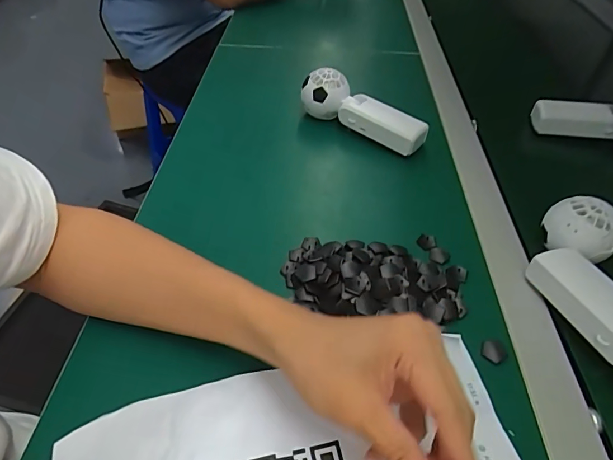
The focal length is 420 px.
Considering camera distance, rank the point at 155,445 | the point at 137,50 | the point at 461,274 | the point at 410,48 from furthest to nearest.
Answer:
the point at 137,50, the point at 410,48, the point at 461,274, the point at 155,445

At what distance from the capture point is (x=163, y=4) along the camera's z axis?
95.2 cm

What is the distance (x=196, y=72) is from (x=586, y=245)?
0.899 metres

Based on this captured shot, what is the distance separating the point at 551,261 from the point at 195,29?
0.924 metres

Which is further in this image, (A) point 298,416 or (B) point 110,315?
(B) point 110,315

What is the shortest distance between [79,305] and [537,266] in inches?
15.01

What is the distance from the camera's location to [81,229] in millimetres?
331

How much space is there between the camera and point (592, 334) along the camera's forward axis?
318 mm

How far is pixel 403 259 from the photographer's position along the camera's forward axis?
15.46 inches

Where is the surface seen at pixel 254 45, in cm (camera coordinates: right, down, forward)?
(-9.0, -31.7, 72.1)

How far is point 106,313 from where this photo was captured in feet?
1.063

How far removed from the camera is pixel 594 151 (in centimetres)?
54.6

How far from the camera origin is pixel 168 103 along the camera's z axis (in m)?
1.180

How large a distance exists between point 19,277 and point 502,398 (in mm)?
357

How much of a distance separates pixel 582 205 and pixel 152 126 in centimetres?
129.8

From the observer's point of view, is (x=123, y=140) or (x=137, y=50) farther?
(x=123, y=140)

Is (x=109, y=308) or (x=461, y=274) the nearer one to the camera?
(x=109, y=308)

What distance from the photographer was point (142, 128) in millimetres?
1563

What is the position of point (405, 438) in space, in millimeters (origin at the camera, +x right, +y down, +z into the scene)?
(50, 105, 211)

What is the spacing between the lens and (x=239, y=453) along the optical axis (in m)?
0.271

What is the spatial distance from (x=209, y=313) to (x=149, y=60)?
988 mm

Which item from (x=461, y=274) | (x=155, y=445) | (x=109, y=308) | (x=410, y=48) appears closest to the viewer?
(x=155, y=445)

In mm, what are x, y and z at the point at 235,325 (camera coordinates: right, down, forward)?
(-47, 63, 275)
